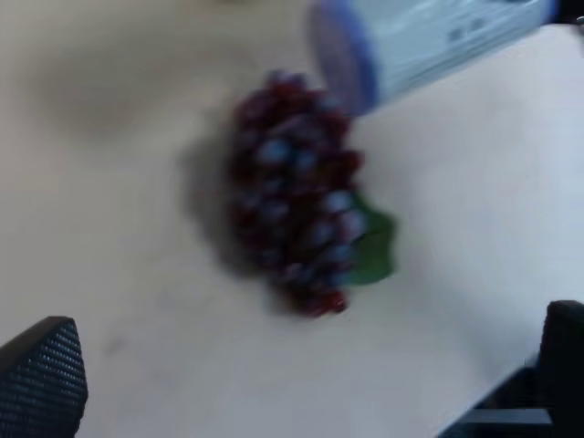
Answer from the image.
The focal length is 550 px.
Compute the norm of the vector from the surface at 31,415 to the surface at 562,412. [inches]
About 4.0 inches apart.
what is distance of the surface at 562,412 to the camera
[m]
About 0.112 meters.
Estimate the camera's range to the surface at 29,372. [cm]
The surface at 29,372 sits about 9.8 centimeters away.
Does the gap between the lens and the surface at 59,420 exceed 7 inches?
no
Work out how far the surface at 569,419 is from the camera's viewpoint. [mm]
That's 110 millimeters.
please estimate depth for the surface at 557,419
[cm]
Depth: 11.5 centimeters.
